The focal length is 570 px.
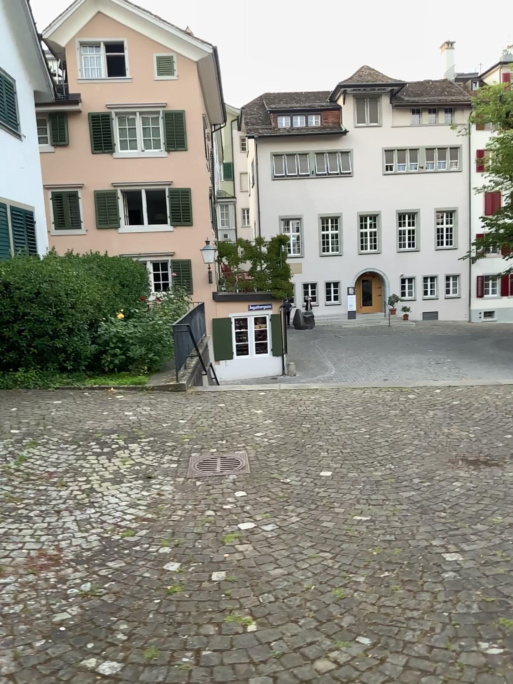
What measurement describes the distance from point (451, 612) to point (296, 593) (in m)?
0.77

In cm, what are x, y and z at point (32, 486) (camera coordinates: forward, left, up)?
(468, 185, -120)

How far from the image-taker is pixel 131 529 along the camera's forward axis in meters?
3.91

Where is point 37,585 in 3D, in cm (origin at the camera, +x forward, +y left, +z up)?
(314, 122, -135)

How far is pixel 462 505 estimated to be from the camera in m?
4.14

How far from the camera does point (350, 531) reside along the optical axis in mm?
3775

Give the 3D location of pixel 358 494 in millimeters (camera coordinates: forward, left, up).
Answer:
(4469, -789, -1212)

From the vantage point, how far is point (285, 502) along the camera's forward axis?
4379 millimetres

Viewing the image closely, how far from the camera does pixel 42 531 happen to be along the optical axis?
12.7ft

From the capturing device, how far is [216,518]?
13.4 ft

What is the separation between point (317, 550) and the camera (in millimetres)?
3512

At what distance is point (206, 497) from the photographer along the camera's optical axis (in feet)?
14.9

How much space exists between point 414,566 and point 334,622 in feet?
2.48

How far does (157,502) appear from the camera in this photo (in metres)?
4.41
